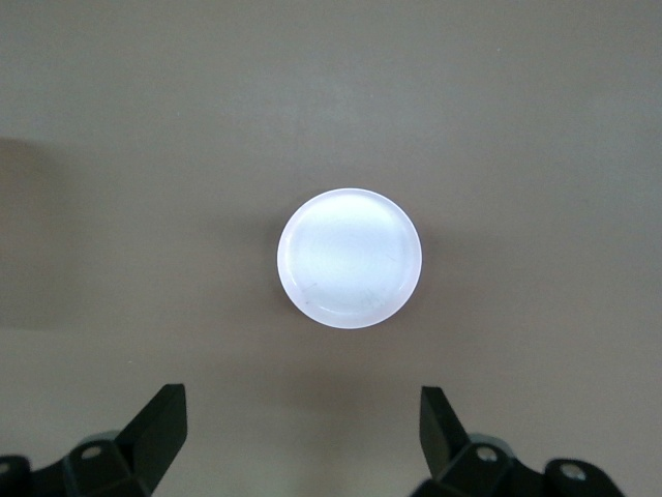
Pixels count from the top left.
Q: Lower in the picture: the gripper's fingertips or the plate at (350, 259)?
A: the gripper's fingertips
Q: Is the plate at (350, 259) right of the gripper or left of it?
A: right
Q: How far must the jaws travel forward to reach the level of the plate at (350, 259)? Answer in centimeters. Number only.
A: 36.1
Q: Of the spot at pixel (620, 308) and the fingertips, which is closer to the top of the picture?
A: the spot at pixel (620, 308)
